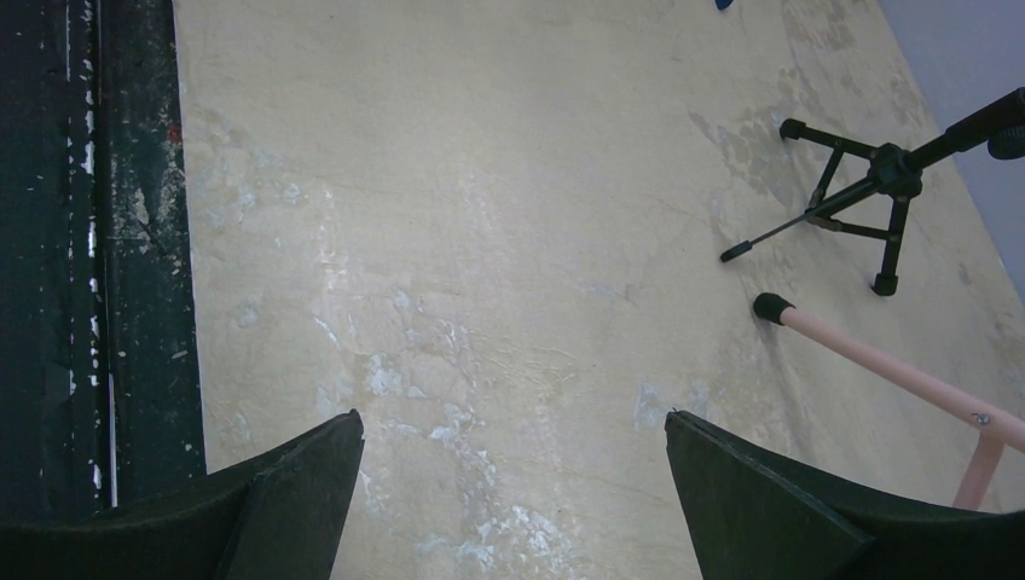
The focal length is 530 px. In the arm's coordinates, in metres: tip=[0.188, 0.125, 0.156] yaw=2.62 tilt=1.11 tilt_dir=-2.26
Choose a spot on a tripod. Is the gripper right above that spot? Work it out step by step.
Tripod: pixel (994, 126)
Where the gripper would land: (421, 455)
Offset right in the picture ≈ 0.294 m
Offset up in the picture ≈ 0.178 m
Picture right, in the arm's axes = (cos(yaw), sin(yaw)) = (cos(2.62), sin(2.62)) = (-0.867, 0.498)
Picture up, in the arm's axes = (-sin(yaw), cos(yaw)) = (-0.498, -0.867)
Move = offset right × picture right + offset up × picture up = 0.294 × (-0.867, 0.498) + 0.178 × (-0.498, -0.867) = (-0.344, -0.008) m
Target = tip + move = (0.188, 0.125) + (-0.344, -0.008) = (-0.156, 0.117) m
Length of the move = √((-0.344)² + (-0.008)²) = 0.344 m
Lined up (within 0.02 m)? 0.344 ≥ 0.02, so no
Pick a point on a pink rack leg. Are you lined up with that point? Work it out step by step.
Pink rack leg: pixel (988, 453)
Where the gripper would land: (421, 455)
Offset right in the picture ≈ 0.262 m
Offset up in the picture ≈ -0.003 m
Picture right, in the arm's axes = (cos(yaw), sin(yaw)) = (cos(2.62), sin(2.62)) = (-0.867, 0.498)
Picture up, in the arm's axes = (-sin(yaw), cos(yaw)) = (-0.498, -0.867)
Move = offset right × picture right + offset up × picture up = 0.262 × (-0.867, 0.498) + (-0.003) × (-0.498, -0.867) = (-0.226, 0.133) m
Target = tip + move = (0.188, 0.125) + (-0.226, 0.133) = (-0.038, 0.258) m
Length of the move = √((-0.226)² + 0.133²) = 0.262 m
Lined up (within 0.02 m)? 0.262 ≥ 0.02, so no
